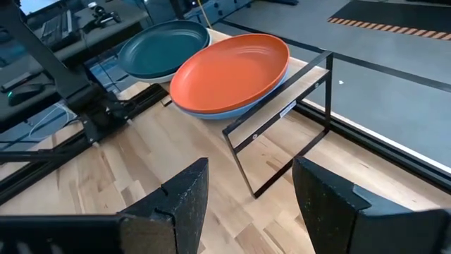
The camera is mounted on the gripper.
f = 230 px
Up or down, in the image from the gripper's camera, to point the fingers at the red plate @ (232, 69)? Tell me briefly.
Answer: Up, as the camera sees it.
Along the gripper's pointing direction, how far is the fingertip plane from the sky blue plate @ (224, 114), in inches? Tell me briefly.
Answer: The sky blue plate @ (224, 114): 7.8 inches.
Along the approach axis only, how far from the fingertips to the red plate @ (232, 69), in inches? Tell me briefly.
Answer: Looks like 12.2 inches.
